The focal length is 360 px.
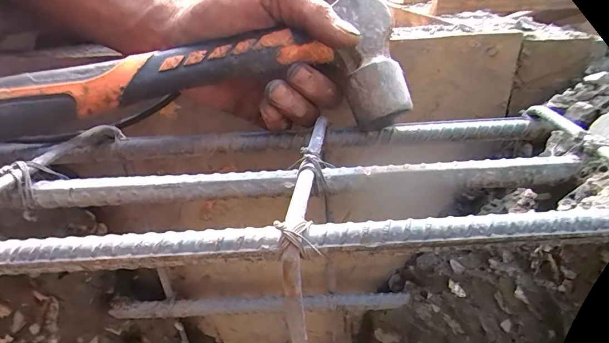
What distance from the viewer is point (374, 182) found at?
19.2cm

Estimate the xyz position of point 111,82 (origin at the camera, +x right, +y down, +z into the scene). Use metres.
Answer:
(-0.113, -0.052, 0.214)

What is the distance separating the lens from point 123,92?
8.49 inches

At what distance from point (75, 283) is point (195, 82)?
205 mm

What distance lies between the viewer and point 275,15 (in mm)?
223

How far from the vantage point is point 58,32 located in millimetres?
300

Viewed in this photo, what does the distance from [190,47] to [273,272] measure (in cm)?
24.1

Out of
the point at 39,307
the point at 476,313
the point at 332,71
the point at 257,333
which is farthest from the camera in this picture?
the point at 257,333

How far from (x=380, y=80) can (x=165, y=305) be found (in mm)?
275

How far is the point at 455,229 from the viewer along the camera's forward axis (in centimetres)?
14.9

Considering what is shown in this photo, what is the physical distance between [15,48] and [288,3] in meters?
0.24

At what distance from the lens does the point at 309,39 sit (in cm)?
22.8

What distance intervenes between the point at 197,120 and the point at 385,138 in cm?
15.9

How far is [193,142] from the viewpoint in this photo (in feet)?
0.84

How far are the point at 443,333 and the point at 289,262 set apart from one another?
22.9 cm

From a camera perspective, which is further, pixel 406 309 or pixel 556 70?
pixel 406 309

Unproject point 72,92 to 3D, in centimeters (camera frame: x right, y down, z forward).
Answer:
(-13.2, -4.5, 20.8)

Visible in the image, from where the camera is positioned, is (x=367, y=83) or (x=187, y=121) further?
(x=187, y=121)

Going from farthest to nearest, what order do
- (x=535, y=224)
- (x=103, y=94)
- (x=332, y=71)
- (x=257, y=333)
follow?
(x=257, y=333), (x=332, y=71), (x=103, y=94), (x=535, y=224)

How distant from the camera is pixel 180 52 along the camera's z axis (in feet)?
0.73

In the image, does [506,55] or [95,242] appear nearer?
[95,242]

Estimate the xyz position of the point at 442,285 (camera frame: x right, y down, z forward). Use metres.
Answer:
(0.115, 0.095, 0.305)

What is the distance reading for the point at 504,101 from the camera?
303mm
